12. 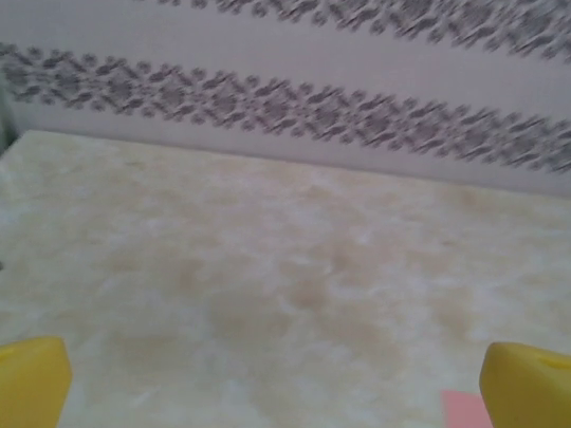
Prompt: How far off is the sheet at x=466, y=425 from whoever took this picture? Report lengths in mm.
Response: 311

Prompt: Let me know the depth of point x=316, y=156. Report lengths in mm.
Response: 517

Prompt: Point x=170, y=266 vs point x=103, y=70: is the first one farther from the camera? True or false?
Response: False

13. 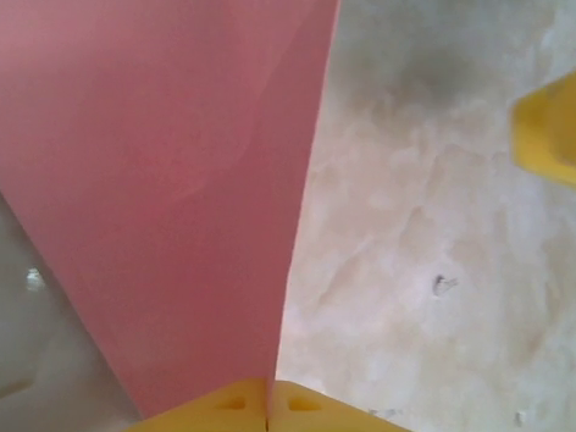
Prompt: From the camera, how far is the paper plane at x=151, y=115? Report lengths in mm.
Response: 121

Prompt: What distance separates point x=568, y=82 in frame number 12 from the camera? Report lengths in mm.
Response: 440

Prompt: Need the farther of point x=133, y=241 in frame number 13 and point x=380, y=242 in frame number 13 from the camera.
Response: point x=380, y=242 in frame number 13

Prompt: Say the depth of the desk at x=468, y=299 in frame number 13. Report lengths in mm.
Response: 187

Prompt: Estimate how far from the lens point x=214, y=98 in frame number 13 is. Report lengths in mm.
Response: 134

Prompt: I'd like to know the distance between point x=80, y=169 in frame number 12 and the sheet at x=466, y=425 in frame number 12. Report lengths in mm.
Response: 439

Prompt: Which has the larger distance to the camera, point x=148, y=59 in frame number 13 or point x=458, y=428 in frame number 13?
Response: point x=458, y=428 in frame number 13

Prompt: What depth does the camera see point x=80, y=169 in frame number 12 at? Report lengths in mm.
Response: 453

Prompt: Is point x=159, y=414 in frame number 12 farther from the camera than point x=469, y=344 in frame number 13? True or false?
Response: True

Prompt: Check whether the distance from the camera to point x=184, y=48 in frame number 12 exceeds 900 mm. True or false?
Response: False

